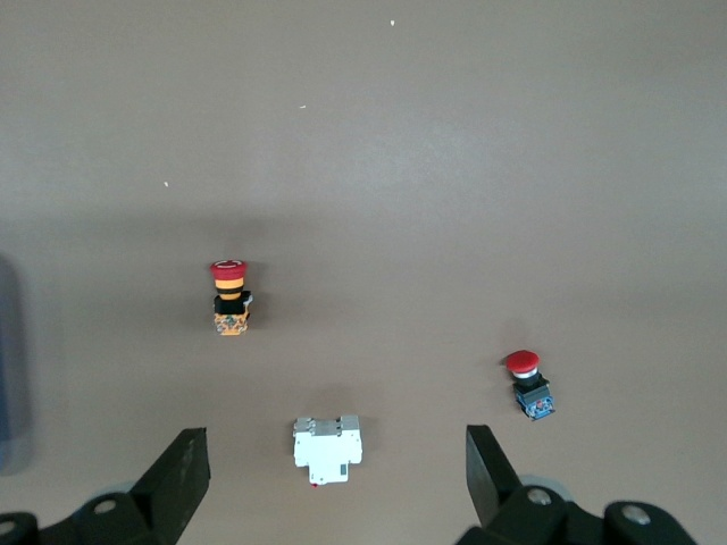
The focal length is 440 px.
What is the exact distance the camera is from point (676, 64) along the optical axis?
1.612ft

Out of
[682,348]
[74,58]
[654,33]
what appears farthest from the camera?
[682,348]

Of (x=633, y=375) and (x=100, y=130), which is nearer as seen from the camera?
(x=100, y=130)

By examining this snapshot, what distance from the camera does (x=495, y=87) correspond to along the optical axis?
1.571 feet

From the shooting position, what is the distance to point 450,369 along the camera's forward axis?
0.538 metres

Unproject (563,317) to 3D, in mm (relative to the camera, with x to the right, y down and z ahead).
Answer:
(243, 53, 538)

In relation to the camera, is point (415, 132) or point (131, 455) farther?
point (131, 455)

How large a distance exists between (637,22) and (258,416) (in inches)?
24.45

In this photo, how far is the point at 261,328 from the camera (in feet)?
1.660

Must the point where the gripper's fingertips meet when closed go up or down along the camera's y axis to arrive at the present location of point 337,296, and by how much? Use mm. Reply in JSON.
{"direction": "up", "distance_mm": 34}

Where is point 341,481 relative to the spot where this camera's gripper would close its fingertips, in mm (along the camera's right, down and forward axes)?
(-20, 203, 389)

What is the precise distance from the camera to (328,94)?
0.465 m

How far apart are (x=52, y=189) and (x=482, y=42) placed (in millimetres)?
481

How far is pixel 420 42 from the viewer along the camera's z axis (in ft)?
1.520

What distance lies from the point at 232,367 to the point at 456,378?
0.269 meters

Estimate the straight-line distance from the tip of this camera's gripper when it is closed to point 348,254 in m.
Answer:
0.345

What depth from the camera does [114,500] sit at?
10.5 centimetres

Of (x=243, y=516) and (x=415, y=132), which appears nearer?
(x=415, y=132)

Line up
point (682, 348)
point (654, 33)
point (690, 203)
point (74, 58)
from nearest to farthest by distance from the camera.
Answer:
point (74, 58)
point (654, 33)
point (690, 203)
point (682, 348)

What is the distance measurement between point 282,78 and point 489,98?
8.82 inches

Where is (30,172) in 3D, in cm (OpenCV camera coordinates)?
(-34.8, -10.6, 45.1)

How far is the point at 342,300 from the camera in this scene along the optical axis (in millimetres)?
508

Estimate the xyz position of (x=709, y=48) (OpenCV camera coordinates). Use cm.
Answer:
(38.6, -25.4, 49.1)

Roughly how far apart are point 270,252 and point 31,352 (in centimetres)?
29.0

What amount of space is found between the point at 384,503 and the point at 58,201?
52.1 cm

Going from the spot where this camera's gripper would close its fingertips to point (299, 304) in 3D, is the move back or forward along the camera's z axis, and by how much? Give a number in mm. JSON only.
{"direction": "forward", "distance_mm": 341}

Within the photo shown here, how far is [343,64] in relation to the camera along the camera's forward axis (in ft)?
1.510
